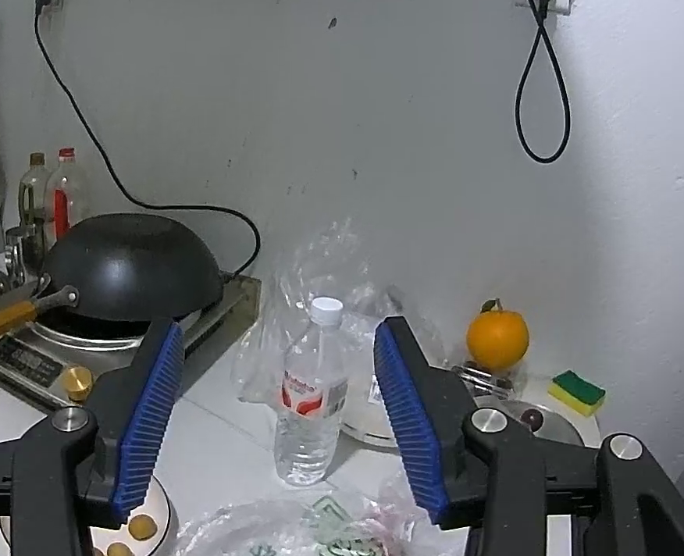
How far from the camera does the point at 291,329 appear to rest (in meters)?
0.557

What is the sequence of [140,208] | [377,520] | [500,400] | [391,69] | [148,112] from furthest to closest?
[140,208] > [148,112] > [391,69] > [500,400] > [377,520]

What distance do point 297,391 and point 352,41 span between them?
0.538 m

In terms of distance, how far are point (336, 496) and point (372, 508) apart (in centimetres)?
4.5

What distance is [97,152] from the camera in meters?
0.895

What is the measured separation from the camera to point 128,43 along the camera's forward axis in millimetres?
796

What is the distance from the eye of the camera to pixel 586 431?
26.43 inches

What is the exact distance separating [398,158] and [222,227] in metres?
0.349

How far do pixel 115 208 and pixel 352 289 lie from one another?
57.4 cm

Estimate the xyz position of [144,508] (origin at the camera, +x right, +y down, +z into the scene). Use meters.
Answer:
(-0.197, 0.255, 0.441)

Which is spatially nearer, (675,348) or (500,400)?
(500,400)

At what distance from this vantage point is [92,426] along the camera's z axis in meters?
0.078

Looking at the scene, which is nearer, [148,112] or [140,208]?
[148,112]

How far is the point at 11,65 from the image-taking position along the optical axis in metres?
0.888

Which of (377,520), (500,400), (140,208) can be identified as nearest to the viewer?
(377,520)

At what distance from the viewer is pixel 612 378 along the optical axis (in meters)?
0.760

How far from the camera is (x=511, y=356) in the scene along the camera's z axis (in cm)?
67.7

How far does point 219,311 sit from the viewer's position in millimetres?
740

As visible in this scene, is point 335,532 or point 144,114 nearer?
point 335,532

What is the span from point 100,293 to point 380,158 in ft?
1.560

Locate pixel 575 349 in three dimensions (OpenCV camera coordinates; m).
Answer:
(0.406, 0.136, 0.764)

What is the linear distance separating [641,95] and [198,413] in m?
0.805

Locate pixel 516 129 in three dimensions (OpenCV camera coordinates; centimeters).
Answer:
(27.3, -21.6, 67.9)
